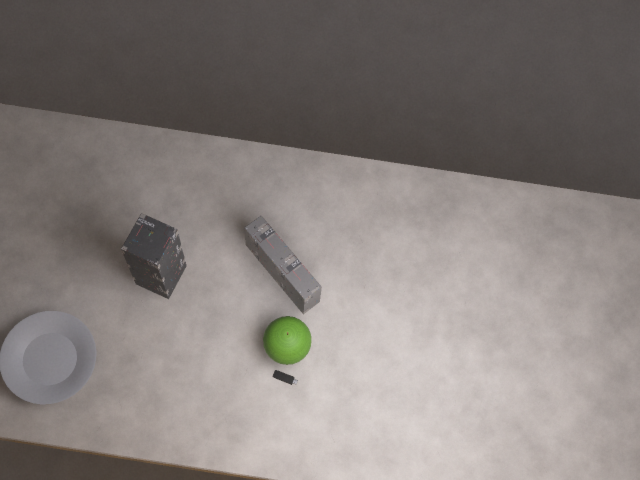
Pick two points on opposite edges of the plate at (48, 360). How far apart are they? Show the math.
Actual size ≈ 15.9 cm
Opposite edges: (48, 311), (48, 403)
Size in pixels = 403 - 311 = 92 px
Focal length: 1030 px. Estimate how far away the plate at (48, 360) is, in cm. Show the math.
Depth = focal length × actual size / size in pixels = 1030 × 15.9 / 92 = 178.0 cm
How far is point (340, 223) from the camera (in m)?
1.864
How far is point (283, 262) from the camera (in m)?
1.740
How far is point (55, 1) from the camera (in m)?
2.717
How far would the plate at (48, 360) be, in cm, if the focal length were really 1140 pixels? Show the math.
Depth = focal length × actual size / size in pixels = 1140 × 15.9 / 92 = 197.0 cm
